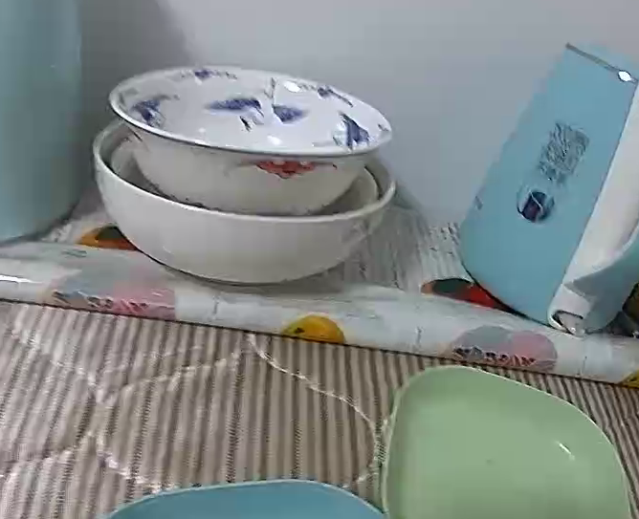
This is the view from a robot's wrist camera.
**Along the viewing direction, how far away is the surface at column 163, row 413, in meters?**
Looks like 0.289 meters.

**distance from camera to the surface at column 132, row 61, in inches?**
Looks like 17.3 inches.

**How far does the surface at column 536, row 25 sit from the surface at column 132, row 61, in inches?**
Around 12.7 inches, point to point.

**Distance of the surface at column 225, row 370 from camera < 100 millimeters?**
Nope

